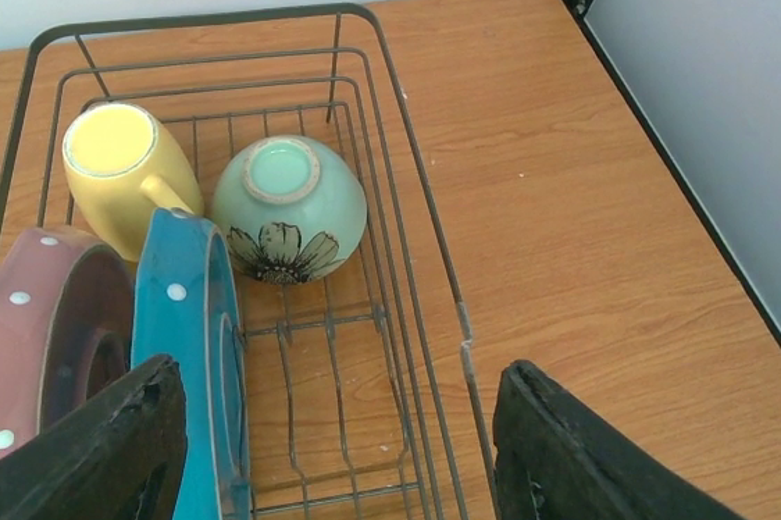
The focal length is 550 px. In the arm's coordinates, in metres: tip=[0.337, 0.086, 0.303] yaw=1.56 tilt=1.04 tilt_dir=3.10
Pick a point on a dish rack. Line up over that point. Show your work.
Dish rack: at (353, 447)
Where the gripper would land: (328, 489)
Gap right in the image ≈ 0.017 m
Gap up in the image ≈ 0.025 m
Image right, in the arm's axes = (cos(yaw), sin(yaw)) = (cos(1.56), sin(1.56)) = (0.011, 1.000)
Image up, in the arm's axes = (-sin(yaw), cos(yaw)) = (-1.000, 0.011)
Move = gap right × image right + gap up × image up = 0.017 × (0.011, 1.000) + 0.025 × (-1.000, 0.011) = (-0.025, 0.017) m
New position = tip + move = (0.337, 0.086) + (-0.025, 0.017) = (0.312, 0.103) m
Length of the move = √((-0.025)² + 0.017²) = 0.030 m
Lined up before moving (within 0.02 m)? 0.030 ≥ 0.02, so no
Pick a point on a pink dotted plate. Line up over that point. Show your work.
Pink dotted plate: at (50, 327)
Where the gripper would land: (328, 489)
Gap right in the image ≈ -0.112 m
Gap up in the image ≈ 0.046 m
Image right, in the arm's axes = (cos(yaw), sin(yaw)) = (cos(1.56), sin(1.56)) = (0.011, 1.000)
Image up, in the arm's axes = (-sin(yaw), cos(yaw)) = (-1.000, 0.011)
Move = gap right × image right + gap up × image up = -0.112 × (0.011, 1.000) + 0.046 × (-1.000, 0.011) = (-0.047, -0.111) m
New position = tip + move = (0.337, 0.086) + (-0.047, -0.111) = (0.290, -0.025) m
Length of the move = √((-0.047)² + (-0.111)²) = 0.121 m
Lined up before moving (within 0.02 m)? 0.121 ≥ 0.02, so no
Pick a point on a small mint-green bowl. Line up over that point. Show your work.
Small mint-green bowl: at (288, 210)
Where the gripper would land: (328, 489)
Gap right in the image ≈ -0.028 m
Gap up in the image ≈ 0.157 m
Image right, in the arm's axes = (cos(yaw), sin(yaw)) = (cos(1.56), sin(1.56)) = (0.011, 1.000)
Image up, in the arm's axes = (-sin(yaw), cos(yaw)) = (-1.000, 0.011)
Move = gap right × image right + gap up × image up = -0.028 × (0.011, 1.000) + 0.157 × (-1.000, 0.011) = (-0.157, -0.026) m
New position = tip + move = (0.337, 0.086) + (-0.157, -0.026) = (0.180, 0.060) m
Length of the move = √((-0.157)² + (-0.026)²) = 0.159 m
Lined up before moving (within 0.02 m)? 0.159 ≥ 0.02, so no
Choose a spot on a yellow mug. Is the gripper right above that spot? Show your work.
Yellow mug: at (128, 168)
Where the gripper would land: (328, 489)
Gap right in the image ≈ -0.119 m
Gap up in the image ≈ 0.159 m
Image right, in the arm's axes = (cos(yaw), sin(yaw)) = (cos(1.56), sin(1.56)) = (0.011, 1.000)
Image up, in the arm's axes = (-sin(yaw), cos(yaw)) = (-1.000, 0.011)
Move = gap right × image right + gap up × image up = -0.119 × (0.011, 1.000) + 0.159 × (-1.000, 0.011) = (-0.160, -0.117) m
New position = tip + move = (0.337, 0.086) + (-0.160, -0.117) = (0.177, -0.031) m
Length of the move = √((-0.160)² + (-0.117)²) = 0.198 m
Lined up (within 0.02 m)? 0.198 ≥ 0.02, so no
